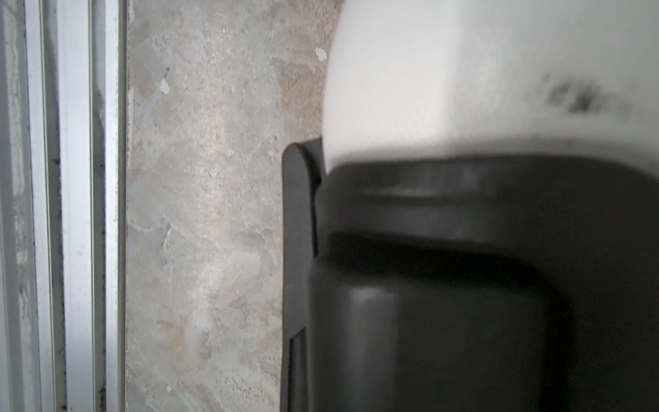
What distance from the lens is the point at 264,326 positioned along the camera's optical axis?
0.276 meters

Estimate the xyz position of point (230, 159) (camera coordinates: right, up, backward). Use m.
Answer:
(-0.071, 0.030, -0.272)

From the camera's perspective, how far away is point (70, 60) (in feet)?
0.904

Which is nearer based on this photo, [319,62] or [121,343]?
[319,62]

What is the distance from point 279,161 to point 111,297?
0.163m

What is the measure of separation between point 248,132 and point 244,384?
0.188 m

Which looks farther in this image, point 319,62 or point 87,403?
point 87,403

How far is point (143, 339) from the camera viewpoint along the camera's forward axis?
0.283 m

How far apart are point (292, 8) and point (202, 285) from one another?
201mm

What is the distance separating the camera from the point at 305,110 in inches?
10.50

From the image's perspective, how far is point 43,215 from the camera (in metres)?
0.281

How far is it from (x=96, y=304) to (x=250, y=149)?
0.541 feet

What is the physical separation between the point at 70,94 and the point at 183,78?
77 millimetres

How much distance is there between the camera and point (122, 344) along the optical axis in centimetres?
28.6

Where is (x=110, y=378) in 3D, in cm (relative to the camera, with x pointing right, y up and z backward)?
(-17.3, -13.0, -28.5)

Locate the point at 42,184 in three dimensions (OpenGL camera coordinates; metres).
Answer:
(-0.203, 0.012, -0.280)

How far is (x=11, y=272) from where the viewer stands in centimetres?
28.3

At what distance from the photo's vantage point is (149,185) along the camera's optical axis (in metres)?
0.277

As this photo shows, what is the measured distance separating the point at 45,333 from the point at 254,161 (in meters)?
0.204

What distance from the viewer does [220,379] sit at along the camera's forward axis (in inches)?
11.05
